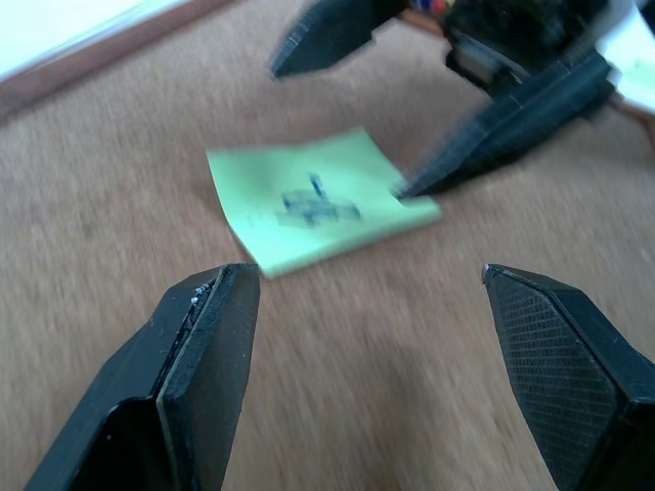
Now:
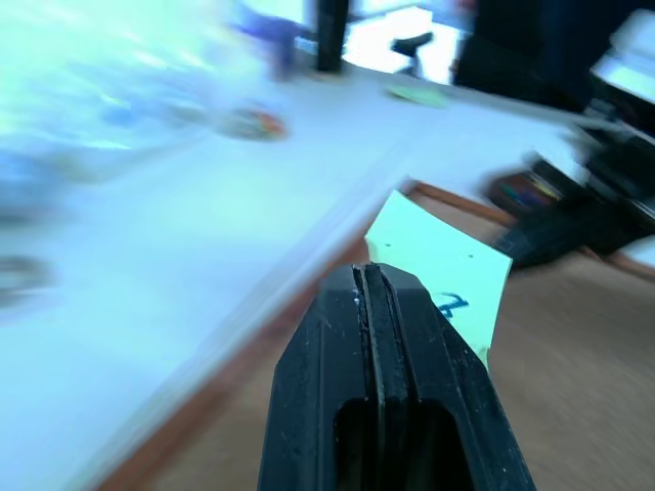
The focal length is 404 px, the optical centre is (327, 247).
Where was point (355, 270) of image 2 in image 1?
on the gripper
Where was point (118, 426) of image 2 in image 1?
out of view
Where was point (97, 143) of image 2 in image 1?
out of view
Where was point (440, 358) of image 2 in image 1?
on the gripper
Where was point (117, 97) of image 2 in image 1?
out of view
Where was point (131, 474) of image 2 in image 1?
out of view
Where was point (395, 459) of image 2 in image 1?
on the gripper
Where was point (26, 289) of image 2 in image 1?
out of view
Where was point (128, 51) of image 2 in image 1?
out of view
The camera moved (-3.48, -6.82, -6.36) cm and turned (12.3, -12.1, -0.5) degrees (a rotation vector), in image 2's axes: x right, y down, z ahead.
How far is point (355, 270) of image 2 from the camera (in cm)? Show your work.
In image 1: it moves with the camera, so can't triangulate
Depth by eye ≈ 8.3 cm
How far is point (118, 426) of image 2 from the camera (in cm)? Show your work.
In image 1: out of view, so can't triangulate
Depth by eye ≈ 20.1 cm
